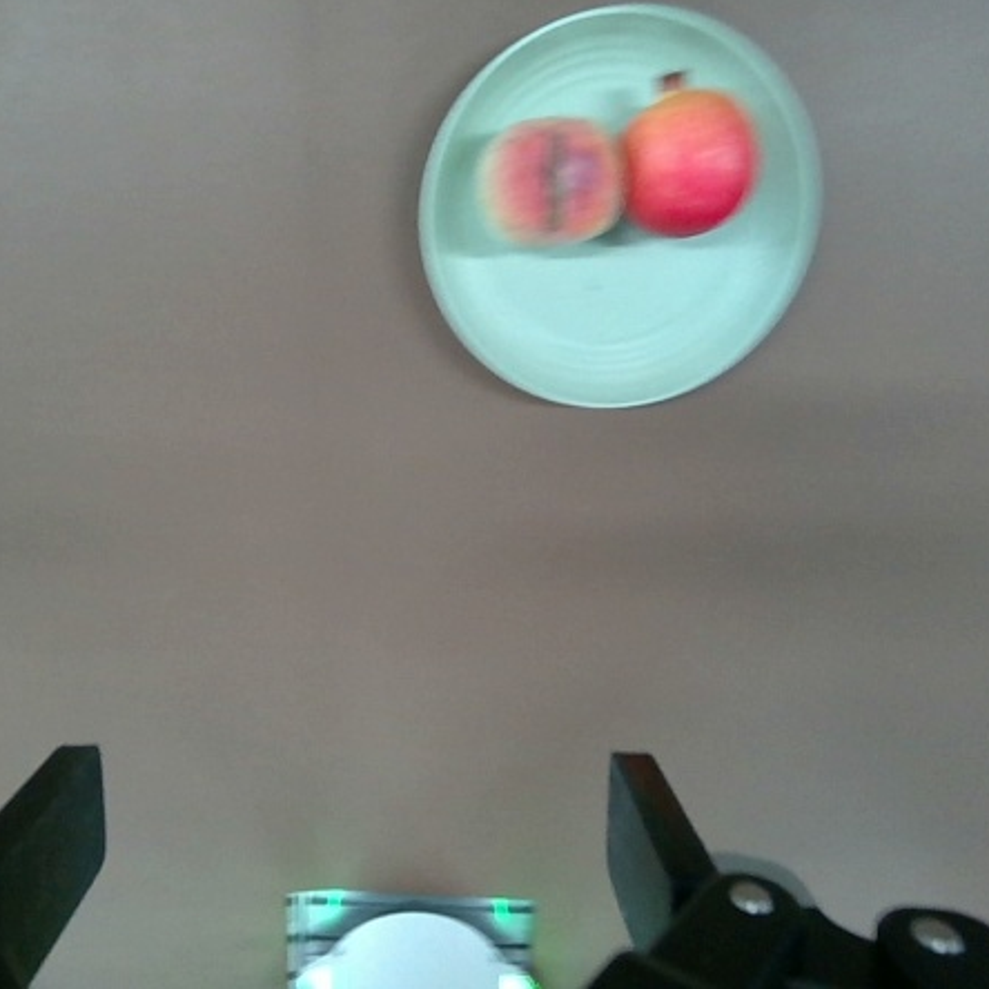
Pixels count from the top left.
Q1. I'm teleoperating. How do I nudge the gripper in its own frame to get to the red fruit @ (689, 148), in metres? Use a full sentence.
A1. Using the gripper's own axes, the move from the fingertips to the red fruit @ (689, 148) is 0.156 metres right, 0.188 metres up and 0.312 metres forward.

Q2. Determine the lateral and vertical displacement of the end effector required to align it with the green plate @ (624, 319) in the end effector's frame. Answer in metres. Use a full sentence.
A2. The alignment correction needed for the green plate @ (624, 319) in the gripper frame is 0.141 metres right and 0.102 metres up.

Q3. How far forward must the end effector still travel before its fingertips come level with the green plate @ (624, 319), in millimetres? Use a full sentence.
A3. Projected onto the approach axis, the distance from the fingertips to the green plate @ (624, 319) comes to 382 millimetres.

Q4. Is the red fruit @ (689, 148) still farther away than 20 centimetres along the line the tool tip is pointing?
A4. Yep.

